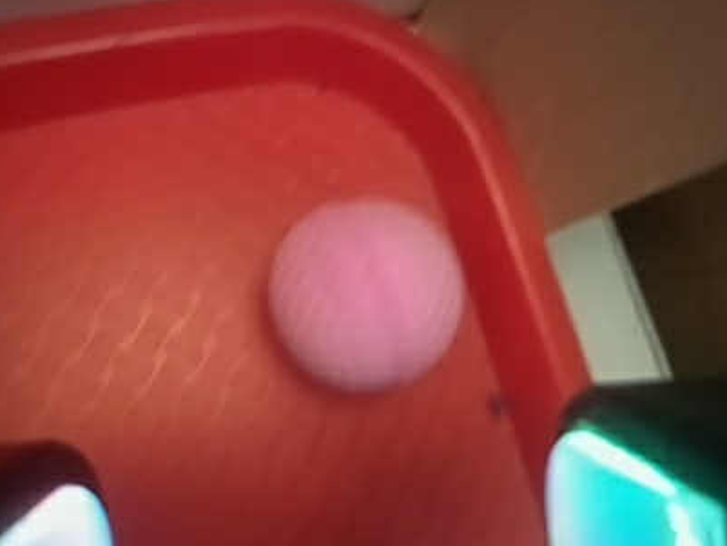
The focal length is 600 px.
### Before I pick it up, is the pink ball wider than 0.08 m? (Y/N)
N

### Camera-to-pink ball range, in metres? Tell me briefly.
Roughly 0.117 m.

